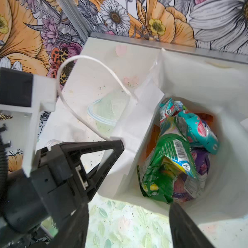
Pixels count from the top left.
Input: For this image, determine the depth of the purple packet located at (202, 165). I need it in inches. Number only.
Output: 10.3
Input: how far forward along the approach axis is the teal packet located at (198, 130) relative to the finger tips
I need it in inches. Number only.
Output: 5.8
Input: Would the gripper have to move left or right to meet the purple packet located at (202, 165)?
Output: right
Input: Sideways adjustment for the teal packet located at (198, 130), in inches? Number only. Count right as positive.
Output: 4.7
